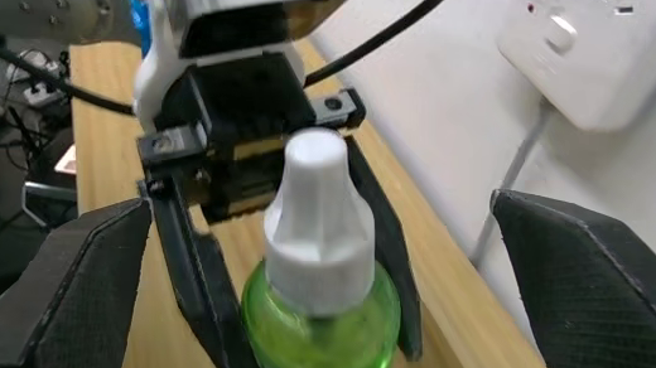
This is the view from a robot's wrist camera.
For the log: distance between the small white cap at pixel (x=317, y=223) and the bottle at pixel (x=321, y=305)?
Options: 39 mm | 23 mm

23 mm

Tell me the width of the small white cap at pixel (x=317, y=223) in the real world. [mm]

24 mm

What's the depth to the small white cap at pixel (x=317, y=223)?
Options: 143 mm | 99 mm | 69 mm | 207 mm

99 mm

